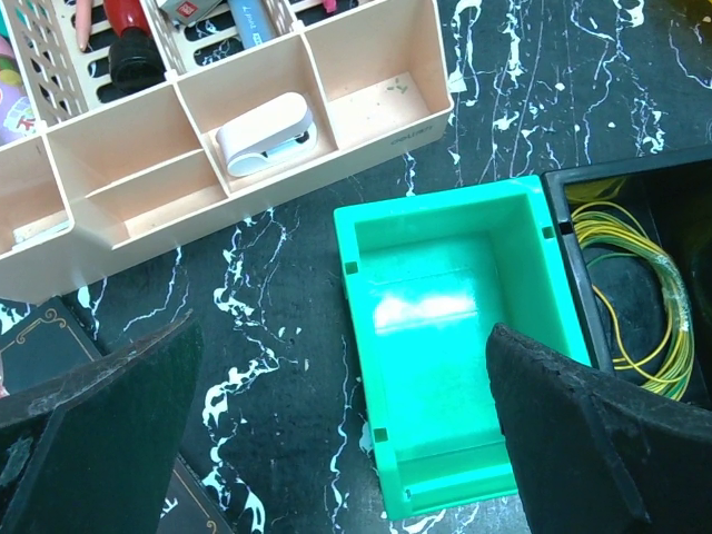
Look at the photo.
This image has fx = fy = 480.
The black bin at pixel (653, 167) is the target. Which way does the green bin at pixel (419, 312) have to move in the image to reach it, right or left? Answer: right
Image question: is the green bin at pixel (419, 312) up or down from the black bin at pixel (653, 167)? Answer: down
Is it true that advancing the gripper 4.1 inches would make its fingertips overshoot the black bin at pixel (653, 167)? Answer: nope
Does pushing the gripper 3 inches ahead make its fingertips undershoot the green bin at pixel (419, 312)? Answer: yep
